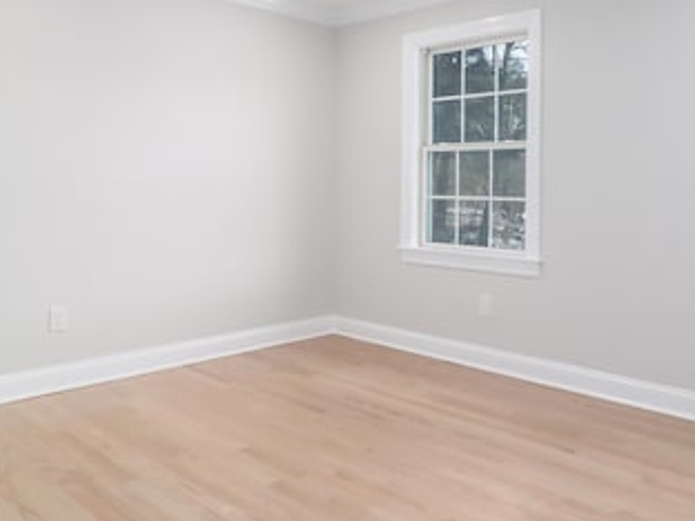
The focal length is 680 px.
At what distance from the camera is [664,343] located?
11.5 feet

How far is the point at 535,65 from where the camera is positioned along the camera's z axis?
3.98m

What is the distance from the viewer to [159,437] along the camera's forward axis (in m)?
3.43

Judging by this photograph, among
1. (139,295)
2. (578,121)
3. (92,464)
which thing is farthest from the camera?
(139,295)

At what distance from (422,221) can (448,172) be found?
420 mm

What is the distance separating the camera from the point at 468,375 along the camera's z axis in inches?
170

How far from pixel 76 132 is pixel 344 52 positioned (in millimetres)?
2128

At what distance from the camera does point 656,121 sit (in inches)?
136

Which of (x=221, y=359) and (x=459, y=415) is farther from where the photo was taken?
(x=221, y=359)

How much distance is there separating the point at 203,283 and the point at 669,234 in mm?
3004

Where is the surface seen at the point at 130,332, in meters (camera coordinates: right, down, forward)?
(-1.32, 0.43, 4.49)

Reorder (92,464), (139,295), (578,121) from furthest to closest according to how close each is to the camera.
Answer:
(139,295) > (578,121) > (92,464)

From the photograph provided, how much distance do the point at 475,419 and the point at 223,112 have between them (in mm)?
2672

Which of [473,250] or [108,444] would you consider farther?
[473,250]

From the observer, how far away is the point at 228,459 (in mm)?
3137

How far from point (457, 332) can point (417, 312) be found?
39 cm

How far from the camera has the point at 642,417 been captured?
347 centimetres

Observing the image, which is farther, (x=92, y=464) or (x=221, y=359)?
(x=221, y=359)

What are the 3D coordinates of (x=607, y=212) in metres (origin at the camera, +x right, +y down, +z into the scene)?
(1.49, -0.27, 3.71)

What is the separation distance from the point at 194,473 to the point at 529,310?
7.12 feet

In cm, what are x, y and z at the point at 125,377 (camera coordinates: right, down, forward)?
(-132, 69, 443)

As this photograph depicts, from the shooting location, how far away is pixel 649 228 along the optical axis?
139 inches

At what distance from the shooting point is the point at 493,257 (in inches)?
171
